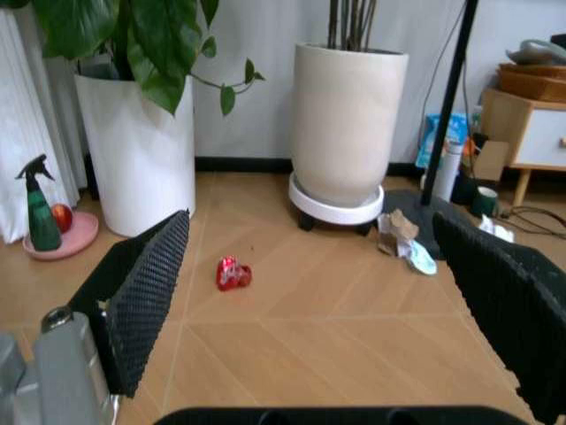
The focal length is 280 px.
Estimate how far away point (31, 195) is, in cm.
87.7
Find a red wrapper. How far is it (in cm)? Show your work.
Location: (233, 274)
Opposite edges: (216, 273), (251, 273)
Size in the image = 251 - 216 = 35 px
Physical size ≈ 11.0 cm
Depth = focal length · physical size / size in the image = 280 · 11.0 / 35 = 88.0 cm
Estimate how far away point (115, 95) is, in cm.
85.3
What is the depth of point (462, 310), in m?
0.86
